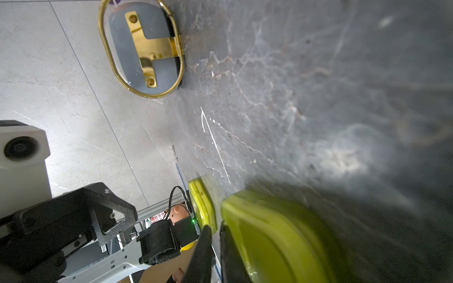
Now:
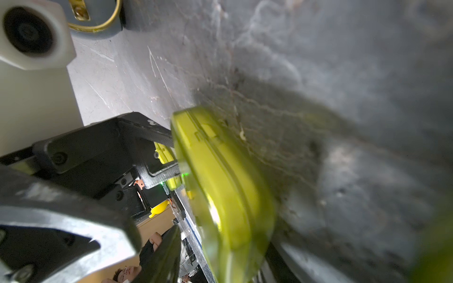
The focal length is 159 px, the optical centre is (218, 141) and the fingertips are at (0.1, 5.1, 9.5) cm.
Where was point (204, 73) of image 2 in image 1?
[265, 152]
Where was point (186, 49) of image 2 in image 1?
[245, 125]
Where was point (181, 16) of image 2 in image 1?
[244, 100]
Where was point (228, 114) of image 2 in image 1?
[293, 200]
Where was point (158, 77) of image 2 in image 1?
[207, 133]
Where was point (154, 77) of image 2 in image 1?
[203, 131]
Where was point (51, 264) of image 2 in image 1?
out of view
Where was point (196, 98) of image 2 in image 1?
[251, 168]
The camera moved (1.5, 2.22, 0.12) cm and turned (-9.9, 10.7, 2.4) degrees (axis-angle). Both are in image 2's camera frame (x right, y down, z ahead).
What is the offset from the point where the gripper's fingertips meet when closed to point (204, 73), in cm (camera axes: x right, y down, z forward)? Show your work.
In image 1: (265, 152)
Lens distortion: small, but non-square pixels can throw off triangulation
Estimated depth ≈ 7.8 cm
Right of the camera ≈ -0.7 cm
Down from the camera ≈ -3.1 cm
Offset = (right, down, depth) − fingertips = (-0.7, -3.1, 7.8) − (0.1, 5.1, 9.5) = (-0.8, -8.2, -1.7) cm
Is that point where the fingertips would close? no
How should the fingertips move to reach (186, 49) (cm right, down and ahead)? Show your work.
In image 1: (245, 125)
Lens distortion: small, but non-square pixels can throw off triangulation
Estimated depth ≈ 8.4 cm
Right of the camera ≈ -1.7 cm
Down from the camera ≈ -4.5 cm
Offset = (right, down, depth) − fingertips = (-1.7, -4.5, 8.4) − (0.1, 5.1, 9.5) = (-1.8, -9.6, -1.1) cm
Is that point where the fingertips would close? no
